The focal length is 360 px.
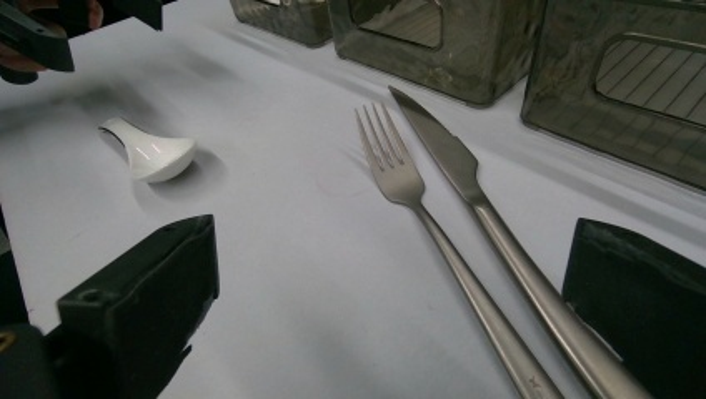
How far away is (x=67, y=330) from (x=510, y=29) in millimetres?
232

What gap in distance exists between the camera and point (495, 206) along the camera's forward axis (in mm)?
174

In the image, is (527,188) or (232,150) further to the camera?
(232,150)

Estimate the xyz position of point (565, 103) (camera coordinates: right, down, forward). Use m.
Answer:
(0.111, -0.050, 0.188)

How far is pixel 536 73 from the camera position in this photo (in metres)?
0.191

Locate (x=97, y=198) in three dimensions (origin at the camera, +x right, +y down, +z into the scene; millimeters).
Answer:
(-167, 0, 236)

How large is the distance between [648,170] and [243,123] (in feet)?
0.799

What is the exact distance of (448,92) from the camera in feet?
0.788

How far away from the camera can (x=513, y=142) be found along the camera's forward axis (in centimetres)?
20.1

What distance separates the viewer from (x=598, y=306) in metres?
0.079

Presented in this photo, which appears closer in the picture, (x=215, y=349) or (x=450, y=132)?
(x=215, y=349)

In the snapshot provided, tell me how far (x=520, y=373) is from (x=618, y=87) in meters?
0.194

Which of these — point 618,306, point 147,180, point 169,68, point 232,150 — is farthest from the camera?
point 169,68

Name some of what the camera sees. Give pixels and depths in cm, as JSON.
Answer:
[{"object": "fork", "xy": [400, 178], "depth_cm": 19.8}, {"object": "knife", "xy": [453, 163], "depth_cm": 19.6}]

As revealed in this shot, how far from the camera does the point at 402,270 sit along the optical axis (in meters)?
0.161

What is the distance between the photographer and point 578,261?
0.084 meters

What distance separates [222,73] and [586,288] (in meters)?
0.327

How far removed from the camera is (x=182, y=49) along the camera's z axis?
384mm
